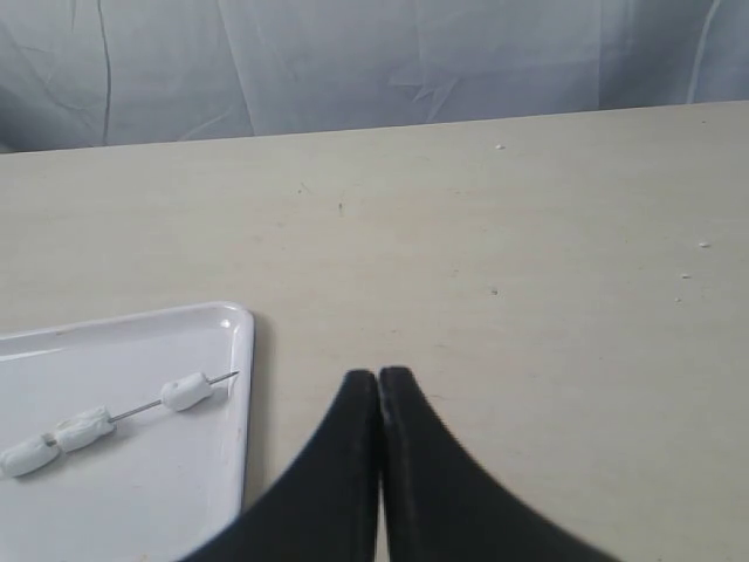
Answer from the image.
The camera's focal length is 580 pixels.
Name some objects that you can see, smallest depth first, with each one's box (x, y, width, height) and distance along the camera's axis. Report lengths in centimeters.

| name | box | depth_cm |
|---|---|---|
| white tray | [0, 303, 254, 259] | 31.2 |
| white skewered marshmallow stick | [0, 371, 239, 107] | 34.0 |

